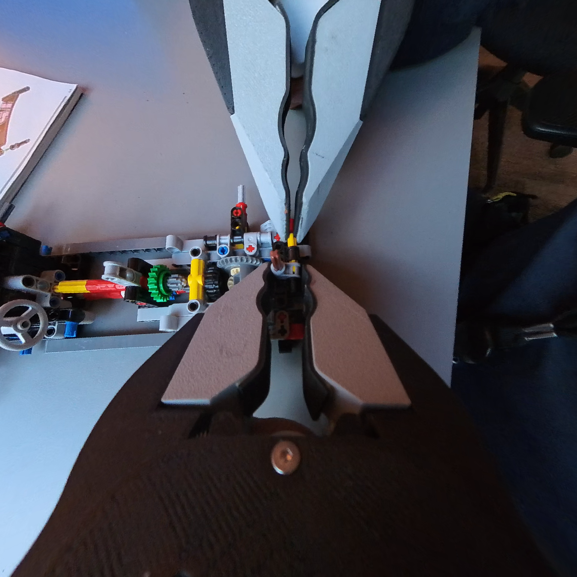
Query: Compare the point at (476, 288) with the point at (322, 332): which one is closer to the camera?
Result: the point at (322, 332)
Query: Compare the point at (200, 76) with the point at (500, 169): which one is closer to the camera?
Result: the point at (200, 76)
Query: Compare the point at (9, 212) with the point at (163, 396): which one is closer to the camera?
Result: the point at (163, 396)
Query: What is the direct line distance between the point at (476, 288) and the point at (200, 76)? Roughly is fine.
Result: about 30 cm
Query: Checking: how far is the point at (518, 112) from my camera right now? Roughly is fine.
Result: about 107 cm
Query: dist the point at (9, 212) to the point at (163, 396)? Roughly is fine.
Result: about 23 cm
Query: Between the point at (500, 169) and the point at (518, 112), how far is it? Roughly is fine.
Result: about 30 cm
